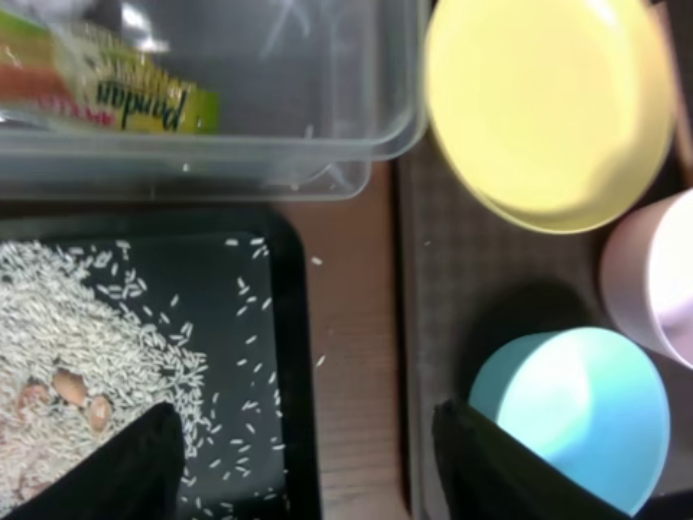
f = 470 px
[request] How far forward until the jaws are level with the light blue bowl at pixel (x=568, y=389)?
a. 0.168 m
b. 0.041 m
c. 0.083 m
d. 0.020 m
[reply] a
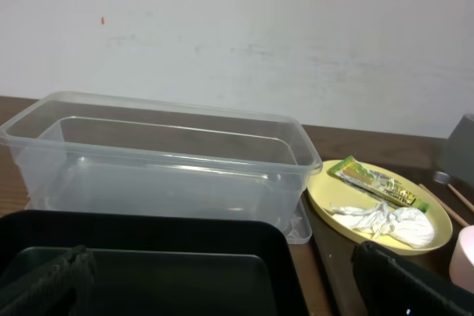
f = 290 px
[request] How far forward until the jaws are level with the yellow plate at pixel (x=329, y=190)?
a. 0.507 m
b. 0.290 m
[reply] b
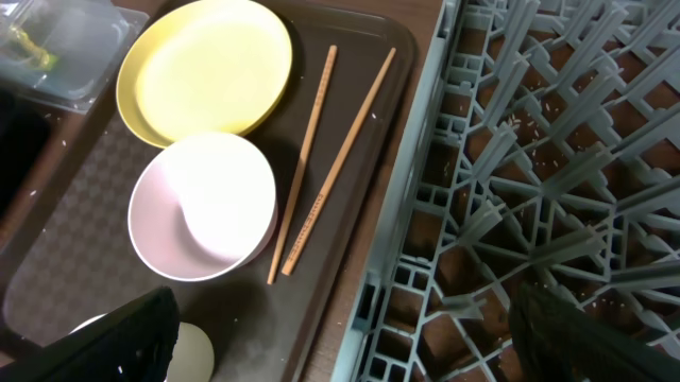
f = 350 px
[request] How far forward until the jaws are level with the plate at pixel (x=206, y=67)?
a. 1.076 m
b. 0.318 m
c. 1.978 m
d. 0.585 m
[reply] b
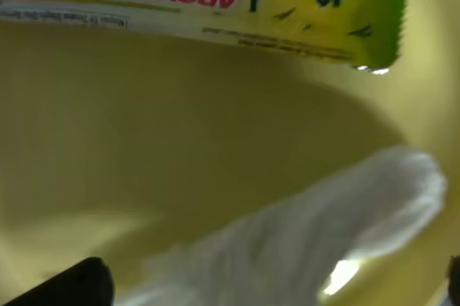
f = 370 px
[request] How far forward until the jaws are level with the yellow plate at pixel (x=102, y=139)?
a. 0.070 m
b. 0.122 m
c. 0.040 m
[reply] c
